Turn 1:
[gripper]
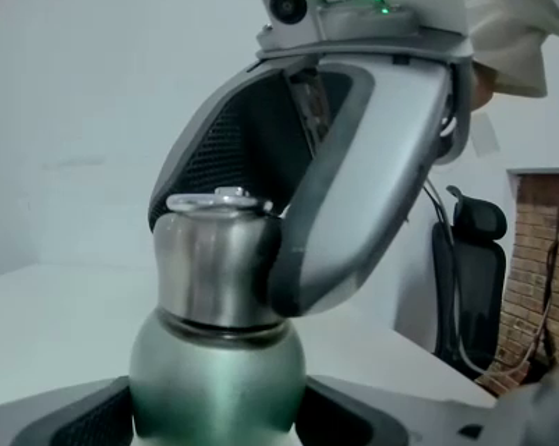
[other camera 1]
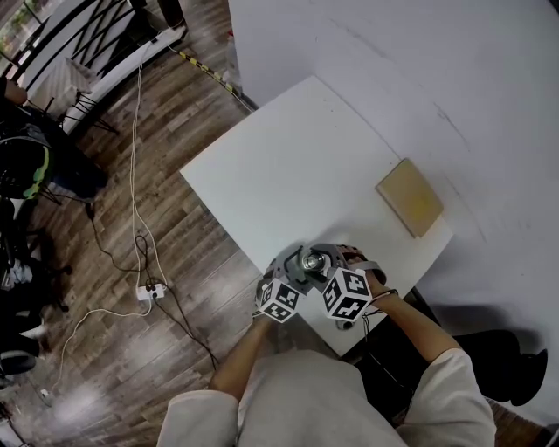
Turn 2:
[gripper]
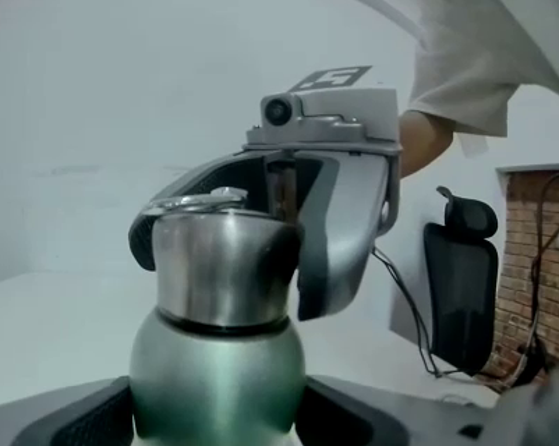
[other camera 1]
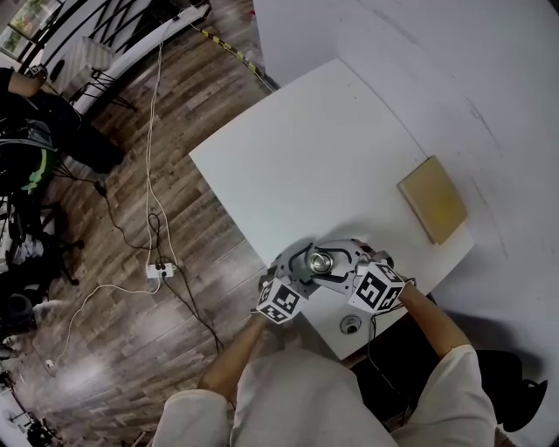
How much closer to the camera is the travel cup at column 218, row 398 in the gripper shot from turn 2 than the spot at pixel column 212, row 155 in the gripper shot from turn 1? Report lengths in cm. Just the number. 5.1
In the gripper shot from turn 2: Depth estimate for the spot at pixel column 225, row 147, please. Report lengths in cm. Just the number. 56.9
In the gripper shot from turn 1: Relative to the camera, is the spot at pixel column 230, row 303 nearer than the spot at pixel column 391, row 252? Yes.
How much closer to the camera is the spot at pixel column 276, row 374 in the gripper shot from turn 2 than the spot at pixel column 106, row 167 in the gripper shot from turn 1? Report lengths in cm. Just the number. 36.7
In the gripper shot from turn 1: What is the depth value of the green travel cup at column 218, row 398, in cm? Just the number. 5.7
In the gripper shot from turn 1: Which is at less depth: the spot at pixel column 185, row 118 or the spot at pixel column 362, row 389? spot at pixel column 362, row 389
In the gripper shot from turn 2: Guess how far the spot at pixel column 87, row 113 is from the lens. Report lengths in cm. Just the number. 41.4
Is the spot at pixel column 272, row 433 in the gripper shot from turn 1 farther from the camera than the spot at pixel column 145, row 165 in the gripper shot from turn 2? No.
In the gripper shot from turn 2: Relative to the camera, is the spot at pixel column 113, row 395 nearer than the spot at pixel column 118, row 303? Yes.
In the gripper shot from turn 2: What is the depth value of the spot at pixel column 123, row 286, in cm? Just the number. 35.1
